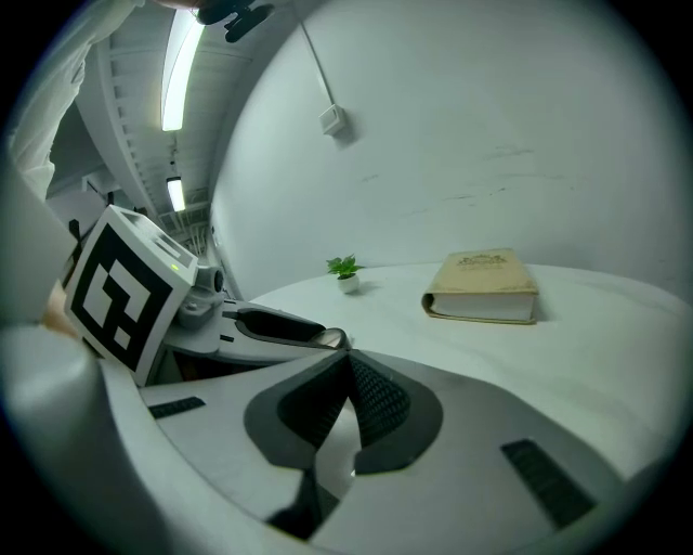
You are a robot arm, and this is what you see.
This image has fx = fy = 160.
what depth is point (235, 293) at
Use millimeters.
Approximately 3604 mm.
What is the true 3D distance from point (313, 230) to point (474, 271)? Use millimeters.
Approximately 736 mm.
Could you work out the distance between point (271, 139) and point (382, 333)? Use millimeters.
Approximately 1199 mm.
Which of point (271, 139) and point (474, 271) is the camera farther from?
Point (271, 139).
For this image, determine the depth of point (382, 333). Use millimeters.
Approximately 250 mm.
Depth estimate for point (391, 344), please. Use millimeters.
Approximately 220 mm.
